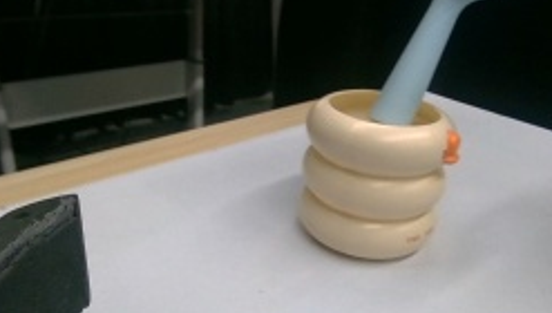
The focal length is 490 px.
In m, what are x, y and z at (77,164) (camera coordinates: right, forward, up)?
(-0.199, 0.486, -0.008)

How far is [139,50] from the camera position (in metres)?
1.860

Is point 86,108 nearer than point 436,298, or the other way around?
point 436,298

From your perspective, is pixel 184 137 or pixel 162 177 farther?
pixel 184 137

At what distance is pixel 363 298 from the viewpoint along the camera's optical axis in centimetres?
30.4

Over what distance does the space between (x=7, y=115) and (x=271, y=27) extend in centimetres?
136.4

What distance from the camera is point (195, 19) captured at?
189.7 centimetres

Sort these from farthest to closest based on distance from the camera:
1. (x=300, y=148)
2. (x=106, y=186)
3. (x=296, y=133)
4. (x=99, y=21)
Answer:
1. (x=99, y=21)
2. (x=296, y=133)
3. (x=300, y=148)
4. (x=106, y=186)

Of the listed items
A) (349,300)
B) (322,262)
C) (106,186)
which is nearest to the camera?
(349,300)

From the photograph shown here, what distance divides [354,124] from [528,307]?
0.165 m

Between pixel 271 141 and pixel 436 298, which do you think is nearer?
pixel 436 298

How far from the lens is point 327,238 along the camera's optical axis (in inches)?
13.33

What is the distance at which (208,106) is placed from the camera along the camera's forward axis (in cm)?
246.0

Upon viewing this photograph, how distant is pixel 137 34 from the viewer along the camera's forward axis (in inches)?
72.19

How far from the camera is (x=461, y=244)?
0.371 m

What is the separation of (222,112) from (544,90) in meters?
1.799

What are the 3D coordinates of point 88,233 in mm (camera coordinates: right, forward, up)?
(-135, 346, -56)

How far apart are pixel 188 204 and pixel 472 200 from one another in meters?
0.254

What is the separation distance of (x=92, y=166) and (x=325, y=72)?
1.243 m

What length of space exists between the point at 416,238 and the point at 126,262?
0.197m

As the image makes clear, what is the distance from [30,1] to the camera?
1.566 metres

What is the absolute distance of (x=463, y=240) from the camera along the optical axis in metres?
0.377

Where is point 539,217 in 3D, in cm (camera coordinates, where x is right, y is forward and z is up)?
(23.1, 42.0, -5.4)
